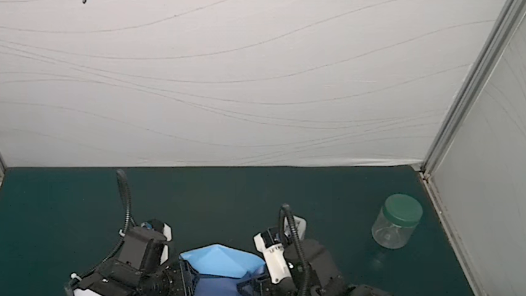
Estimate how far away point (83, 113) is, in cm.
115.1
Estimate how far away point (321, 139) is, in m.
1.22
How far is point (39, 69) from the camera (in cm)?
103.5
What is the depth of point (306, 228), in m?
1.07
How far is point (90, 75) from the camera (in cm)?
105.7
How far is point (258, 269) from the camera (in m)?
0.83
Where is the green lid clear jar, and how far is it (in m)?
(395, 226), 1.027 m
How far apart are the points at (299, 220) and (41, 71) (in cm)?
69.6
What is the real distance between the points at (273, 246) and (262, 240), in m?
0.03
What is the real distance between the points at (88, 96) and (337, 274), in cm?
74.1
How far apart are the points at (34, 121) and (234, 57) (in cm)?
52.9
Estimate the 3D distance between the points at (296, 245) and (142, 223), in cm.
29.1
